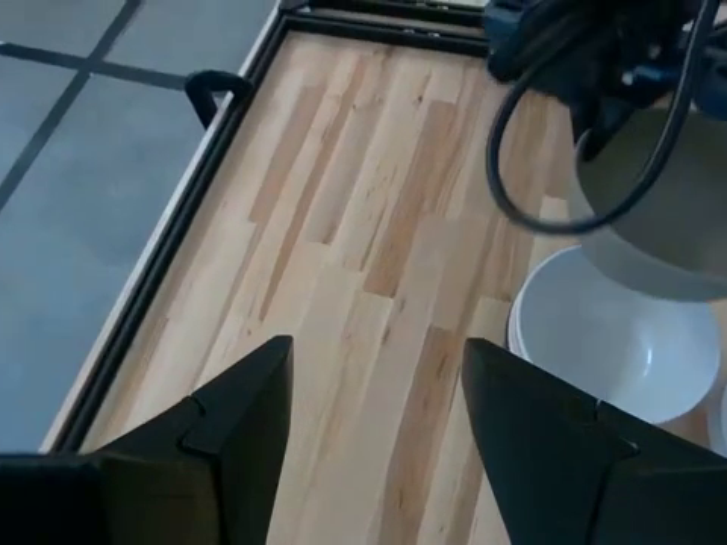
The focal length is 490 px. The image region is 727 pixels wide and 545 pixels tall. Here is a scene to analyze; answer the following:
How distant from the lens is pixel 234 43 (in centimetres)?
199.2

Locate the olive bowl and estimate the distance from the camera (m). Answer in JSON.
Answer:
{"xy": [703, 205], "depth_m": 0.351}

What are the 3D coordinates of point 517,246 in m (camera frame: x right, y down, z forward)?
(0.175, -0.030, 0.570)

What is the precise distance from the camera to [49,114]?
6.274ft

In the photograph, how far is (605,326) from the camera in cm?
46.5

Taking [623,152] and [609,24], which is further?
[623,152]

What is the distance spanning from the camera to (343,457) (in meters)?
0.490

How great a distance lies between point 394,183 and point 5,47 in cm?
237.9

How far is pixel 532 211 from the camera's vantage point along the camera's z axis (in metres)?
0.587

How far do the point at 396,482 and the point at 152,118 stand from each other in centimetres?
179.9

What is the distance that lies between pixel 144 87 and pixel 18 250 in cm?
79.4

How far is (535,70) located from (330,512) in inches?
16.42

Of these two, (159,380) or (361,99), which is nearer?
(159,380)

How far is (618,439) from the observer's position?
6.5cm

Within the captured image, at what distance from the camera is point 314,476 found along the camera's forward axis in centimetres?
48.6

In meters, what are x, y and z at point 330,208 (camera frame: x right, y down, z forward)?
(-0.041, -0.080, 0.610)

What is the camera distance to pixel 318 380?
1.719ft

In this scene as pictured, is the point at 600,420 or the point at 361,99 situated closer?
the point at 600,420
